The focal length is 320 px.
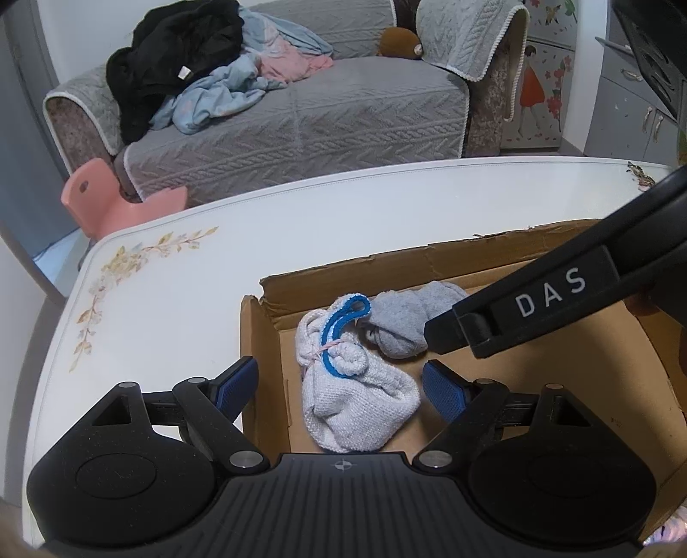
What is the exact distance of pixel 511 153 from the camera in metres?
1.203

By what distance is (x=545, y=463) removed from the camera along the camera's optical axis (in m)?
0.051

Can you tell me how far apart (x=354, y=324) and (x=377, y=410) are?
0.053 meters

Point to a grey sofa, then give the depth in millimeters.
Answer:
(300,120), 826 millimeters

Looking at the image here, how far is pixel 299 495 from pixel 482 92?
115.0cm

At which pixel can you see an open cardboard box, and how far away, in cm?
(386, 266), 20.7 cm

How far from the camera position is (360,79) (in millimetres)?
874

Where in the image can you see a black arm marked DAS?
(536, 300)

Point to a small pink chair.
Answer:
[112,201]

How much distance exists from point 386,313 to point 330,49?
134.9 centimetres

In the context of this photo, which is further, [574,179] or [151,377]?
[574,179]

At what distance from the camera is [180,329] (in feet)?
0.794

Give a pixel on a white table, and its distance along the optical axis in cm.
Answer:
(193, 274), 28.1 cm

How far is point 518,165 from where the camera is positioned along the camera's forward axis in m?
0.347

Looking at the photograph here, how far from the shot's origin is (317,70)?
0.991 m

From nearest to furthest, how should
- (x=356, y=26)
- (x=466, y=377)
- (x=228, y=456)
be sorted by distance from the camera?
(x=228, y=456) < (x=466, y=377) < (x=356, y=26)

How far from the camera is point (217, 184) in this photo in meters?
0.913

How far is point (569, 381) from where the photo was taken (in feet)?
0.559

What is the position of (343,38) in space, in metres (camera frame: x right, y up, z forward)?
(0.006, 1.070, 1.043)

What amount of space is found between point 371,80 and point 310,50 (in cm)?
40.3

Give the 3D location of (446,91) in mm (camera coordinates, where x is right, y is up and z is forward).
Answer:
(324, 618, 811)
